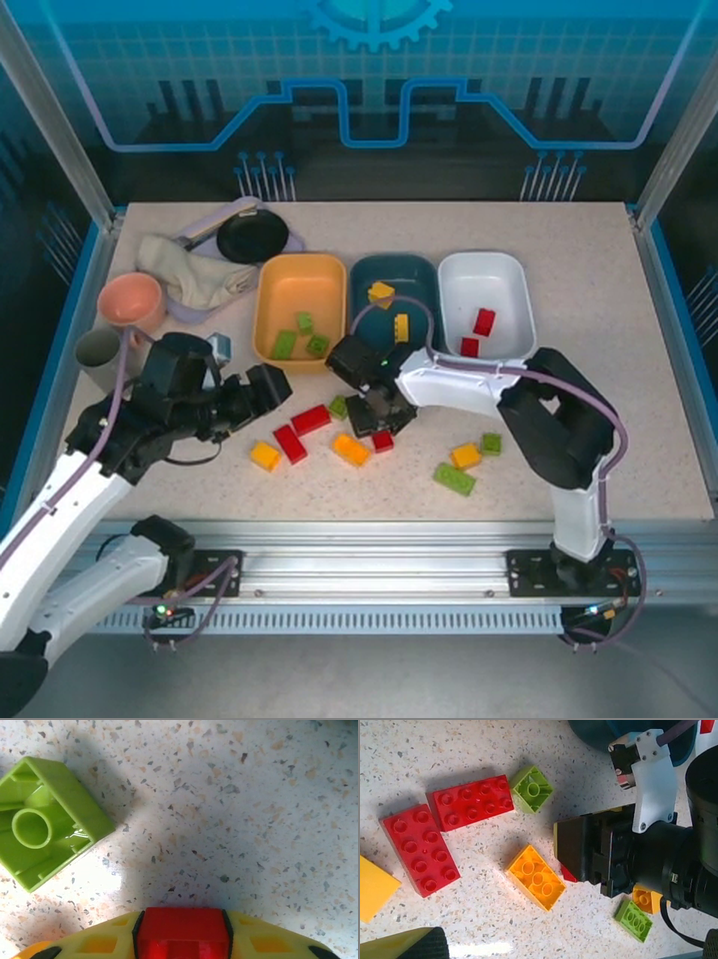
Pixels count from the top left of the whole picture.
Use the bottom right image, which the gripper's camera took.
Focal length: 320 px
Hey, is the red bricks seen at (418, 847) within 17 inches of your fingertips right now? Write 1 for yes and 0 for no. 1
